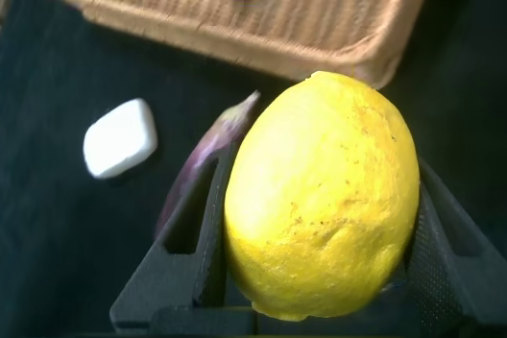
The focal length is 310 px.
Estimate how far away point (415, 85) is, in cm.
24.0
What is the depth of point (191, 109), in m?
0.319
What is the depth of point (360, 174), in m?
0.093
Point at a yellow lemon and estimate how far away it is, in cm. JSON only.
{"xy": [318, 191], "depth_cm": 9.1}
